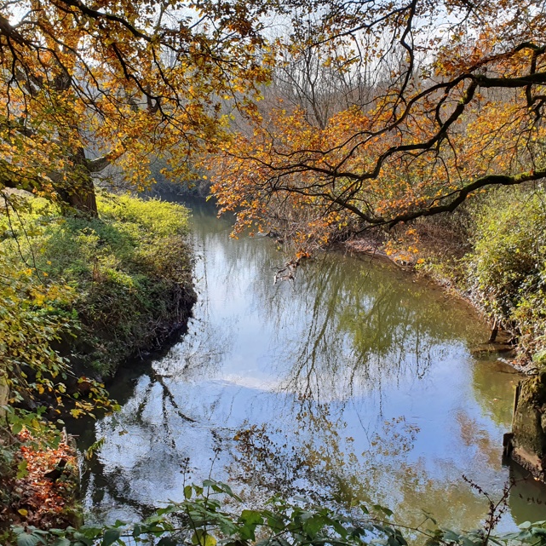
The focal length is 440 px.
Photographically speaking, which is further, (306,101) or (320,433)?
(306,101)

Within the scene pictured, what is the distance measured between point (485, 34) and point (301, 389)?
18.7 ft

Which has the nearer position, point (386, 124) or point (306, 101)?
point (386, 124)

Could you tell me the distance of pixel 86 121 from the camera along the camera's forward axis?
239 inches

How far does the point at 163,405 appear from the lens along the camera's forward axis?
6601 millimetres

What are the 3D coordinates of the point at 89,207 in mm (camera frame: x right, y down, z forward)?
(-4400, -1568, 10378)

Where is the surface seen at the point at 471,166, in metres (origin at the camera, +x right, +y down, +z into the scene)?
(3.51, -1.89, 7.96)

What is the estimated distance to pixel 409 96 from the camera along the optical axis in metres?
6.37

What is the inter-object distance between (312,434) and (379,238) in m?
11.4

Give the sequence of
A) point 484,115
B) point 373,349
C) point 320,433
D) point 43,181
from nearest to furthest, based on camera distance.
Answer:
1. point 43,181
2. point 320,433
3. point 484,115
4. point 373,349

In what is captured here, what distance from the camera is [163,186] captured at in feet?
104

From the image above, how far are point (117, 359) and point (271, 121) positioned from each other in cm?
732

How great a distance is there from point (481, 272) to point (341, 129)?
162 inches

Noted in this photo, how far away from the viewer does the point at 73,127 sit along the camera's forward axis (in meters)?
4.87

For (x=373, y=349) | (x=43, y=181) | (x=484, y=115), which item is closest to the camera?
(x=43, y=181)

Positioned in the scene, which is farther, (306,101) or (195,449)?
(306,101)

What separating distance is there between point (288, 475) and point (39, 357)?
3.09 metres

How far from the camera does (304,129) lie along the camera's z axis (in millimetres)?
9966

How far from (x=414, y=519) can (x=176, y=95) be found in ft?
17.3

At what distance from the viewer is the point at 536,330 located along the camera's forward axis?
7180mm

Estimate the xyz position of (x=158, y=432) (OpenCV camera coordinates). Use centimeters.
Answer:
(-152, 211, 589)

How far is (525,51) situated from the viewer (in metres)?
5.79

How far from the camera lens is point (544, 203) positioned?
7.95 m
